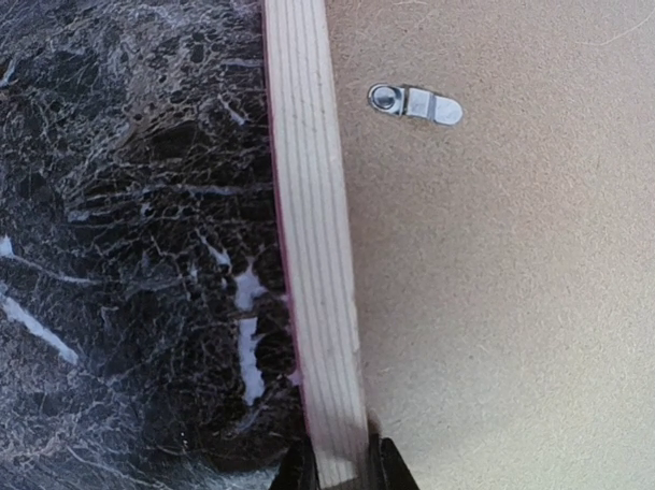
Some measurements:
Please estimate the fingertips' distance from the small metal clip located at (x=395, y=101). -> 0.10 m
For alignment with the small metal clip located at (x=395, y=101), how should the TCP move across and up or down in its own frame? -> 0.01 m to the right, 0.09 m up
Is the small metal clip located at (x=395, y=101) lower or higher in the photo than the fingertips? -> higher
